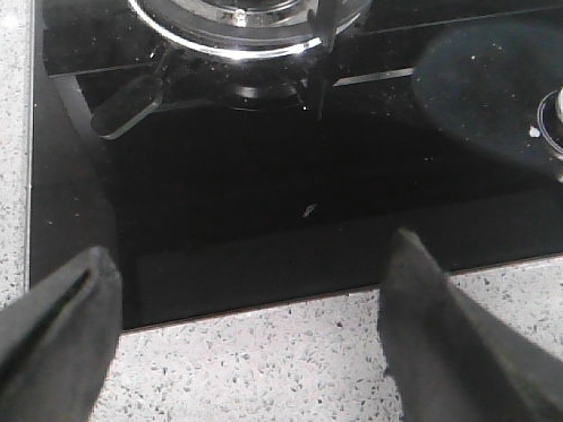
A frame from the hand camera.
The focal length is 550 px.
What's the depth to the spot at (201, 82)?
approx. 33.6 cm
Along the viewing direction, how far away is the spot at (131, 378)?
approx. 26.3 cm
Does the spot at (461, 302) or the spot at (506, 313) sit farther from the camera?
the spot at (506, 313)
